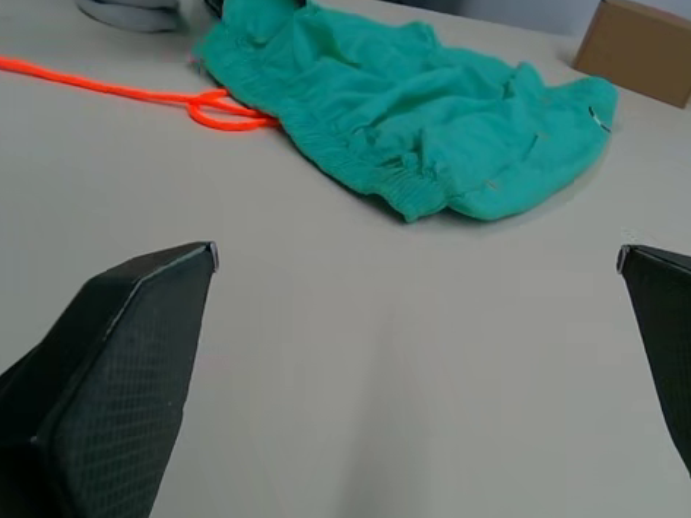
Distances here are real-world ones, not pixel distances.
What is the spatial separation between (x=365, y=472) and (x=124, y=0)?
418mm

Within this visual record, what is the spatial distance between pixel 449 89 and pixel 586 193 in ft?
0.423

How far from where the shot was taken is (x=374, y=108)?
347mm

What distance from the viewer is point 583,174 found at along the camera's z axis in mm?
397

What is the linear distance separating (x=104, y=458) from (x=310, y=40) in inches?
14.77

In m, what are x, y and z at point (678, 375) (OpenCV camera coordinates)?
(0.048, 0.017, 0.080)

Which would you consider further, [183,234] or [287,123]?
[287,123]

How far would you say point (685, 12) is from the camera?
2.392 feet

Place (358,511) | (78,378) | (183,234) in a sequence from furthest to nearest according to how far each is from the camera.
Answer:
(183,234) > (358,511) > (78,378)

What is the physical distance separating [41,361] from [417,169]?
25.9 cm

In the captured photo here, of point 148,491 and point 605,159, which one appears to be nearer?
point 148,491

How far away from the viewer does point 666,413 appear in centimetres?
8.4

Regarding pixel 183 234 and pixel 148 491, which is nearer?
pixel 148 491

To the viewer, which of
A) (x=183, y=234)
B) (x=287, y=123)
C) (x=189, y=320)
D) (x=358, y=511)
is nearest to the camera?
(x=189, y=320)

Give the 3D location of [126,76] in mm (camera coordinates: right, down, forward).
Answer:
(-136, -115, 361)

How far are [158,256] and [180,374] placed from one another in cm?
1.8

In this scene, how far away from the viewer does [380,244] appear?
0.262 metres

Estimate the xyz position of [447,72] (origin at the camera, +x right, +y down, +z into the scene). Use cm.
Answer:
(7.8, -14.1, 41.9)

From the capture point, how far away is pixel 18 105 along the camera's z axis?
0.987 feet

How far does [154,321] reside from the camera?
7.7 cm

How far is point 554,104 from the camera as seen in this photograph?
50.1 cm

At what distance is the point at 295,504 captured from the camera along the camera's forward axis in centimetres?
15.2
